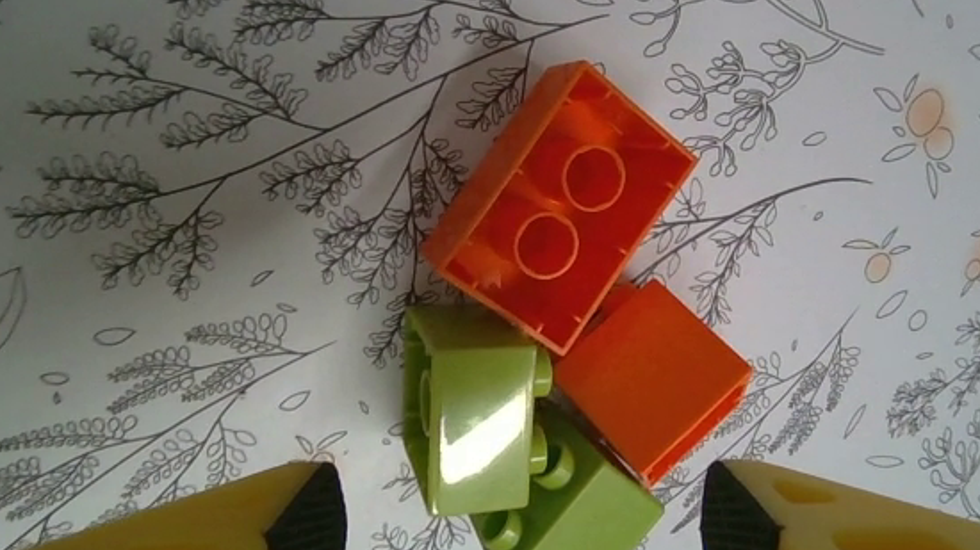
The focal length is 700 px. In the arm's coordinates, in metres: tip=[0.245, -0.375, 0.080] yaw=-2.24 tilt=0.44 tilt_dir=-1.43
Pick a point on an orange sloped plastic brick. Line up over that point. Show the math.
Orange sloped plastic brick: pixel (578, 177)
Where the gripper would land: (467, 412)
Gap right in the picture ≈ 0.027 m
Gap up in the picture ≈ 0.040 m
Picture right, in the arm's axes = (cos(yaw), sin(yaw)) = (cos(-2.24), sin(-2.24)) = (-0.620, -0.784)
Picture up, in the arm's axes = (-sin(yaw), cos(yaw)) = (0.784, -0.620)
Move = gap right × picture right + gap up × picture up = 0.027 × (-0.620, -0.784) + 0.040 × (0.784, -0.620) = (0.015, -0.046) m
New position = tip + move = (0.245, -0.375) + (0.015, -0.046) = (0.260, -0.421) m
Length of the move = √(0.015² + (-0.046)²) = 0.048 m
Lined up before moving (within 0.02 m)? 0.048 ≥ 0.02, so no
